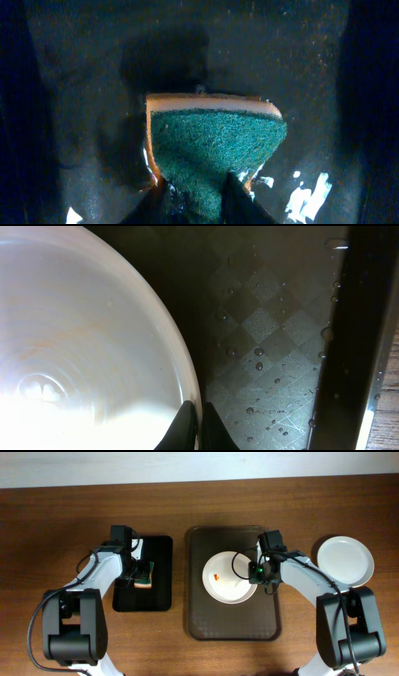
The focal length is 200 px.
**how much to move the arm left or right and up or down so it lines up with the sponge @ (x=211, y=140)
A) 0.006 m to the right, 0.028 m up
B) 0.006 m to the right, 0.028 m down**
A

